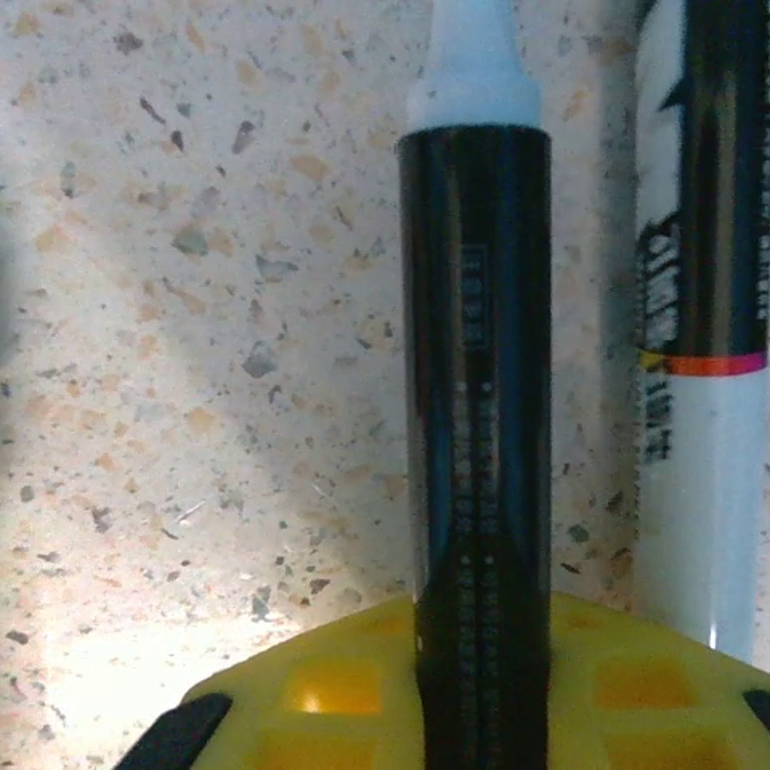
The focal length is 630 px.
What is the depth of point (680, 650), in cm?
7.0
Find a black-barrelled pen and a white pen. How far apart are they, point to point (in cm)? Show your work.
Black-barrelled pen: at (474, 369), depth ≈ 5.7 cm
White pen: at (701, 433), depth ≈ 7.4 cm
Offset across the image ≈ 2.8 cm
Depth offset = 7.4 - 5.7 = 1.7 cm
Straight-line distance = sqrt(offset across the image^2 + depth offset^2) = sqrt(2.8^2 + 1.7^2) = 3.3 cm
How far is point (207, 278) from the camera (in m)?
0.079
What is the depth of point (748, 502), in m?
0.077
